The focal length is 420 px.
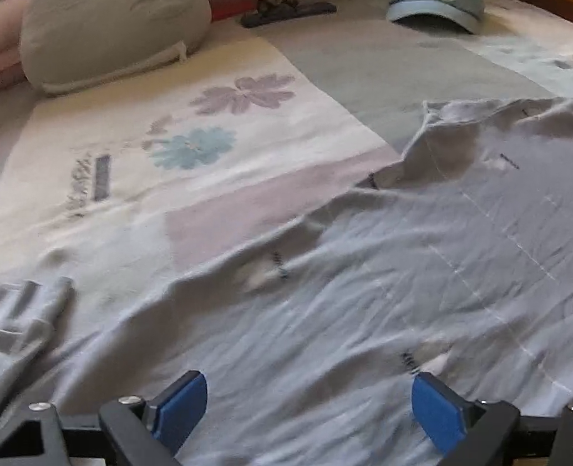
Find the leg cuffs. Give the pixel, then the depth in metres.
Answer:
(4, 318), 0.199 metres

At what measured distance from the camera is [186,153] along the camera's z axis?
0.330 m

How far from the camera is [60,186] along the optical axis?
12.56 inches

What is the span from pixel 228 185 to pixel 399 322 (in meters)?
0.158

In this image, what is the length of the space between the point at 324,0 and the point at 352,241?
2.291 feet

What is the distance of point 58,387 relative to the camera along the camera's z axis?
16.9cm

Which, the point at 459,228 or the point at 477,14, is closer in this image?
the point at 459,228

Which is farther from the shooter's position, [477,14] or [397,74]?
[477,14]

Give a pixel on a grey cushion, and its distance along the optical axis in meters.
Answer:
(115, 7), 0.508 meters

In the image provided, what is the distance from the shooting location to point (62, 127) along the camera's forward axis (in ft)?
1.373

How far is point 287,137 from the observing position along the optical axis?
0.329 metres

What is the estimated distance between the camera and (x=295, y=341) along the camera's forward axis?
0.594ft

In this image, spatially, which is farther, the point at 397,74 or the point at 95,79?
the point at 95,79

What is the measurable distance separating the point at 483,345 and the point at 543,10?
95.7cm

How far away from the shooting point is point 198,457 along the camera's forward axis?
14.6 centimetres

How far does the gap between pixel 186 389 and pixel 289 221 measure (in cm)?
12.8

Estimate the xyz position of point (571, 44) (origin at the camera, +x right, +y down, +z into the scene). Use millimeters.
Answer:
(480, -347, 539)

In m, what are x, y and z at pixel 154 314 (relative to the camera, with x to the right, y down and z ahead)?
(-0.064, 0.038, 0.191)

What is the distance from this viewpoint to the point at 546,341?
16.3cm

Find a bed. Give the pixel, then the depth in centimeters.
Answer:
[37,218], 28.8 centimeters
